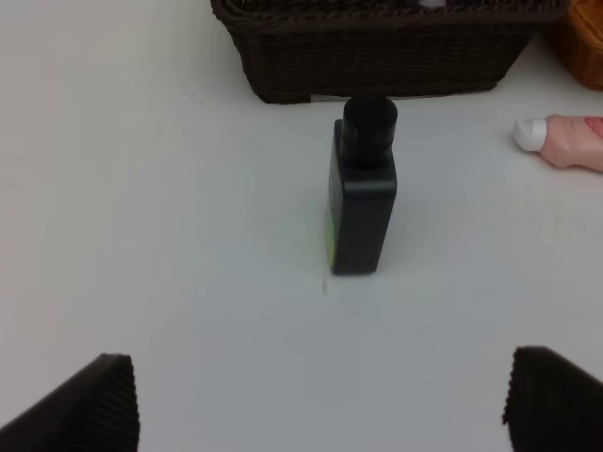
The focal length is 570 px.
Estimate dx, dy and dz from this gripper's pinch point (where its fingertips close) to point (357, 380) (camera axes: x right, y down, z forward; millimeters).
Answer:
(30, 69, 254)

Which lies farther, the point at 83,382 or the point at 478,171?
the point at 478,171

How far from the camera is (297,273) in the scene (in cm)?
42.5

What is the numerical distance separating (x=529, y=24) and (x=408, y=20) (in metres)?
0.110

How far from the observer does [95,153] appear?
0.482 metres

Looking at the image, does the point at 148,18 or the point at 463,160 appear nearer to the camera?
the point at 463,160

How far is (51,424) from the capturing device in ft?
0.299

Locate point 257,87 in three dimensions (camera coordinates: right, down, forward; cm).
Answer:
(-4.4, -12.8, 51.3)

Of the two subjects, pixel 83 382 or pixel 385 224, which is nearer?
pixel 83 382

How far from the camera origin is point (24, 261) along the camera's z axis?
0.417 metres

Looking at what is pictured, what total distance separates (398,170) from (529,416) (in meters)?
0.391

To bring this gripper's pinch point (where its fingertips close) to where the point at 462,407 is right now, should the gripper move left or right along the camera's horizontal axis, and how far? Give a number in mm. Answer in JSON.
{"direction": "right", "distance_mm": 97}

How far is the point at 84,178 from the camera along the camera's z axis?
1.530 ft

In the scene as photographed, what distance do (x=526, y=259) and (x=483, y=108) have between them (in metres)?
0.170

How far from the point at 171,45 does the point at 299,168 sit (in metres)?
0.202

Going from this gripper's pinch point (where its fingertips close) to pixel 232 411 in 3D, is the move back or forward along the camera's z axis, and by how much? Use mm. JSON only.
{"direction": "forward", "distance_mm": 238}

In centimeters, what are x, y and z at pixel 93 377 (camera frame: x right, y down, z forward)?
(-3.9, 2.7, 10.7)

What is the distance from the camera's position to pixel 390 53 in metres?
0.490

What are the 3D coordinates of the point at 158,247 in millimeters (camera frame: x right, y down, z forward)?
(-111, 13, 432)

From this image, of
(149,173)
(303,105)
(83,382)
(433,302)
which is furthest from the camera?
(303,105)

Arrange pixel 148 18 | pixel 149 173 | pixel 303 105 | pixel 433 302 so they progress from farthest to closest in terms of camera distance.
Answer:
pixel 148 18
pixel 303 105
pixel 149 173
pixel 433 302

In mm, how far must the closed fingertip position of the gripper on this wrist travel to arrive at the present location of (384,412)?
262

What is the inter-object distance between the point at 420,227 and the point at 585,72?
0.244 metres

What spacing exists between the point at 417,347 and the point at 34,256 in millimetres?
283

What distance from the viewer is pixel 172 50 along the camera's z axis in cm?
56.7

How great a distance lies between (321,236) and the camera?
44.6 cm

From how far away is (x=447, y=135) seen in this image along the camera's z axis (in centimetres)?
52.0
